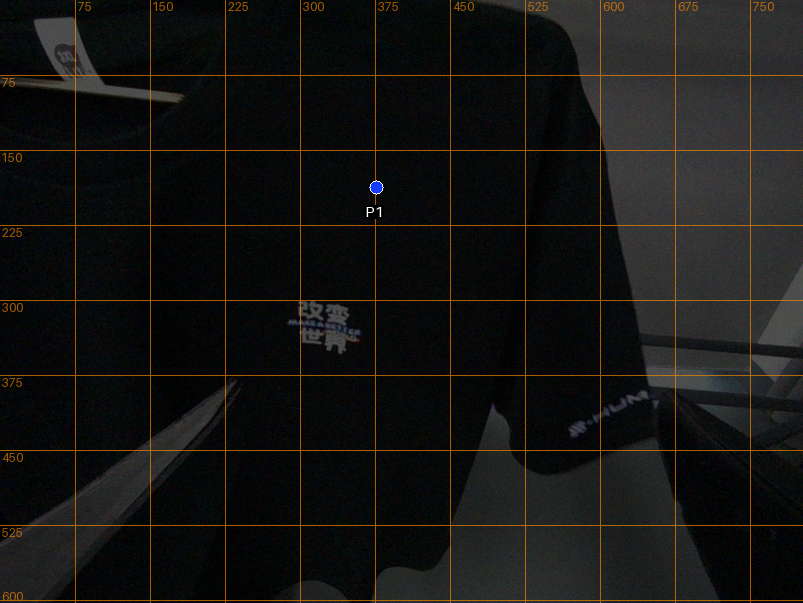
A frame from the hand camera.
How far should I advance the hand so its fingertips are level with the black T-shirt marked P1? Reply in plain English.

Looks like 18.6 centimetres.

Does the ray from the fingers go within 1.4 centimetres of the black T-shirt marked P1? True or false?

false

